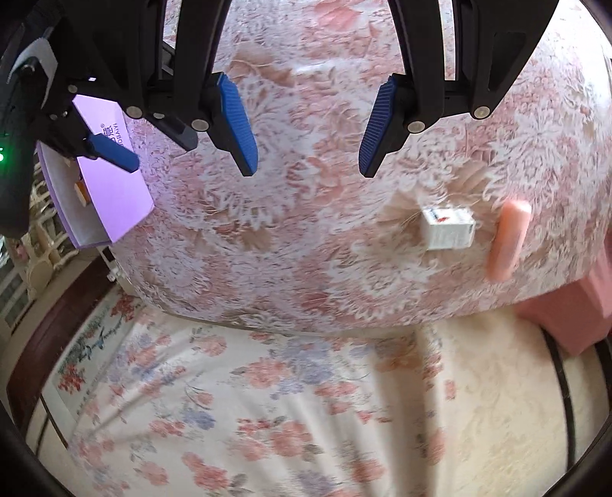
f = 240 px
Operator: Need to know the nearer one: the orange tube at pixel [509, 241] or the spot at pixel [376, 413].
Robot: That's the orange tube at pixel [509, 241].
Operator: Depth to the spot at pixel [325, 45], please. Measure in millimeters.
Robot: I'd say 205 mm.
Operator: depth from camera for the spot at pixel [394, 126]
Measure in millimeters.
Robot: Depth: 76 mm.
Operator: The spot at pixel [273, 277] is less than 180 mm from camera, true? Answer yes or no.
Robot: no
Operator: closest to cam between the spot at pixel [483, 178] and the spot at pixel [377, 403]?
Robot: the spot at pixel [483, 178]
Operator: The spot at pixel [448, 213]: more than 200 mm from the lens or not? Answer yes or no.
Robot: yes
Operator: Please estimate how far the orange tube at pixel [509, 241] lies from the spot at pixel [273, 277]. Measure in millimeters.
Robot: I'd say 394 mm.
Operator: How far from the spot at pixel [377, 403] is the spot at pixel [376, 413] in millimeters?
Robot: ~28 mm
